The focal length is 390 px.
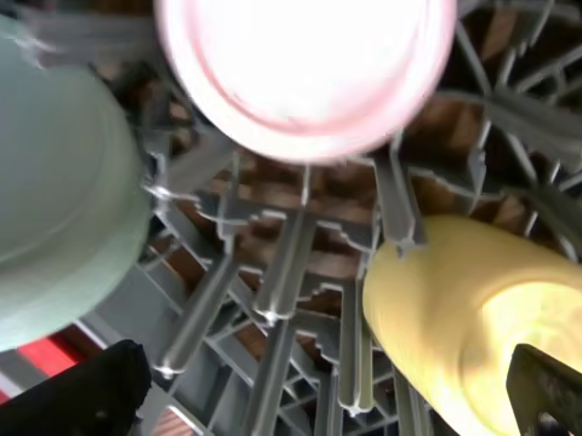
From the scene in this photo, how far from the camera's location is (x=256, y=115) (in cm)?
7.9

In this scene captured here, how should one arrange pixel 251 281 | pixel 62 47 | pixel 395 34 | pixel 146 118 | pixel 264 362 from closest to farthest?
pixel 395 34
pixel 62 47
pixel 146 118
pixel 264 362
pixel 251 281

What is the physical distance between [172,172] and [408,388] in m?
0.17

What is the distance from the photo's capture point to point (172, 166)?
0.407 feet

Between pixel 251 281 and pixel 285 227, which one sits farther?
pixel 251 281

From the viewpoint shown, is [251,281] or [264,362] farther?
[251,281]

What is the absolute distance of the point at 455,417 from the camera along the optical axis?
0.12m

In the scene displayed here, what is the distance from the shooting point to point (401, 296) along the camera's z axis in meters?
0.15

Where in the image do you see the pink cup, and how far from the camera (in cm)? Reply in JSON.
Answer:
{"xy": [303, 67], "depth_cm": 7.3}

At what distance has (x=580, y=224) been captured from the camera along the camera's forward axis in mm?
142

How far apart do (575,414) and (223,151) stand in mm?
133

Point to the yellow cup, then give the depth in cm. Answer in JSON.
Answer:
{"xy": [497, 328], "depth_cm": 11.1}

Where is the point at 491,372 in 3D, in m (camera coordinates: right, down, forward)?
(0.059, 0.046, 0.111)

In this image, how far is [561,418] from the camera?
2.74 inches

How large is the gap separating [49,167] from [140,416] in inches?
5.11

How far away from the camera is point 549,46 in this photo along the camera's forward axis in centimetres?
15.6

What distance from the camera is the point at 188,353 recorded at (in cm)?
16.1

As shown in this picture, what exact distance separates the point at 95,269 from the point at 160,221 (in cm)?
8.4

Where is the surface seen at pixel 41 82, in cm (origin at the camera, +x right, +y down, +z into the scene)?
(-7.8, -4.3, 13.0)
